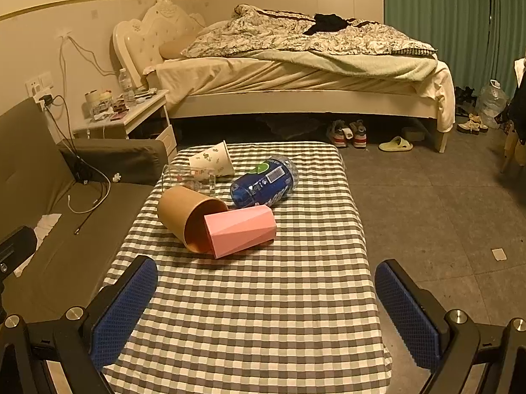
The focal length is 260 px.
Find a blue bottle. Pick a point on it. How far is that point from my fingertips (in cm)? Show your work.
Where the fingertips would meet: pixel (269, 255), depth ≈ 12.9 cm
Blue bottle: pixel (268, 183), depth ≈ 42.0 cm
Forward = object depth - fingertip depth = 42.0 - 12.9 = 29.1 cm
Right of the fingertips ≈ 0.1 cm
Down from the fingertips ≈ -3.6 cm
Straight-line distance = √(forward² + right² + down²) = √(29.1² + 0.1² + (-3.6)²) = 29.3 cm
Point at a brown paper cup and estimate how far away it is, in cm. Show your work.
Pixel: (181, 209)
Edges: (179, 239), (198, 192)
Apparent span = √((198 - 179)² + (239 - 192)²) = 51 px
Real span ≈ 7.2 cm
Distance from the camera = focal length · real span / apparent span = 260 · 7.2 / 51 = 36.7 cm
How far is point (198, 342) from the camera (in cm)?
26.3
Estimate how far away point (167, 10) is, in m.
1.763
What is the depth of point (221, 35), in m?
1.526
